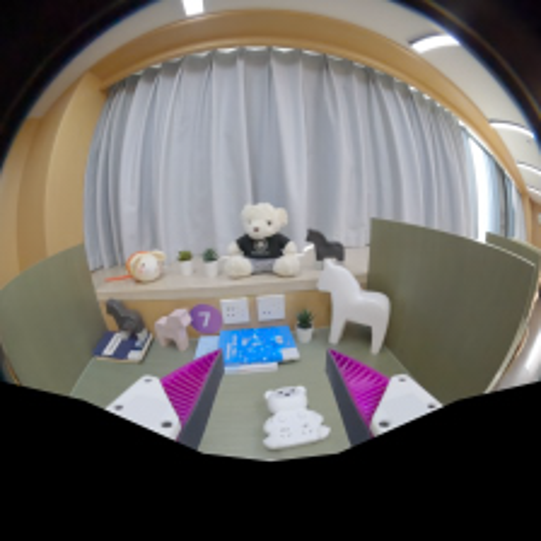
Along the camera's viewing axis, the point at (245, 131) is 0.851 meters out.
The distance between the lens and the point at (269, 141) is 0.950 meters.
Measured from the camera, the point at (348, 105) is 0.901 meters away.
